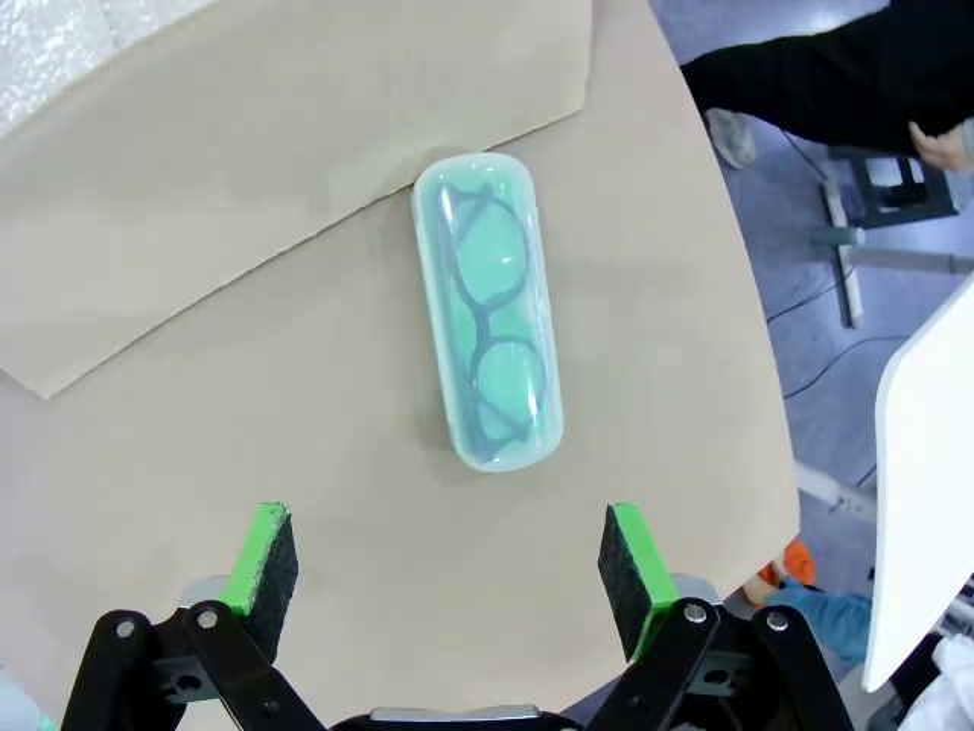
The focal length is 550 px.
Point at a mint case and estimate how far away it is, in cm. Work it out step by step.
Position in the image: (487, 314)
Edge pixels: (467, 153), (510, 470)
Size in the image = √((510 − 467)² + (470 − 153)²) = 320 px
Physical size ≈ 16.1 cm
Distance = focal length × physical size ÷ size in the image = 550 × 16.1 ÷ 320 = 27.7 cm
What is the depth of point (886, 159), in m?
1.424
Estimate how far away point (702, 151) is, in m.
0.315
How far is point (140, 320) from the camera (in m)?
0.224
